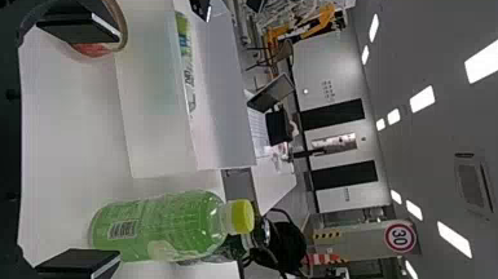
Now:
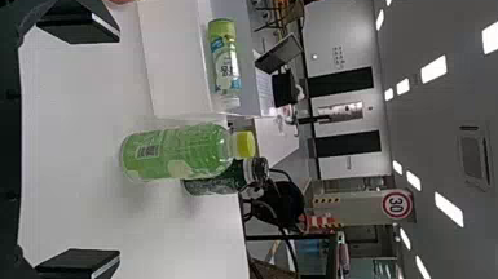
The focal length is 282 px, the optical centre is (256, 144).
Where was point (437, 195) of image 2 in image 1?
[441, 225]
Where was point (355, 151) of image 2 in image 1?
[352, 182]
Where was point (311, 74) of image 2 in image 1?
[302, 108]
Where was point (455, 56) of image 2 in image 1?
[442, 86]
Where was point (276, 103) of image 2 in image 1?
[271, 142]
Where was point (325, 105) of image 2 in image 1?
[319, 137]
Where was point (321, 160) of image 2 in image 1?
[318, 193]
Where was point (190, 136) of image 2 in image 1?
[174, 209]
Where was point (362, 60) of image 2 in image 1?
[352, 92]
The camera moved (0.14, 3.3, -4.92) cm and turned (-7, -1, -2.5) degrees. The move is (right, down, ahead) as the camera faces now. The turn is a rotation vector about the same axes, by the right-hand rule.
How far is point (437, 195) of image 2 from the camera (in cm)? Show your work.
Match in image 1: (441, 225)
Lens distortion: small
Corrected for the turn = (441, 225) rotated by (7, 1, 2.5) degrees = (440, 197)
Parallax in x = 440 - 437 = 3 px, too small to triangulate
Depth ≈ 507.5 cm
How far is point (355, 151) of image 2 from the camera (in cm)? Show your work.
Match in image 1: (352, 182)
Lens distortion: small
Corrected for the turn = (352, 182) rotated by (7, 1, 2.5) degrees = (356, 152)
Parallax in x = 356 - 355 = 1 px, too small to triangulate
Depth ≈ 848.2 cm
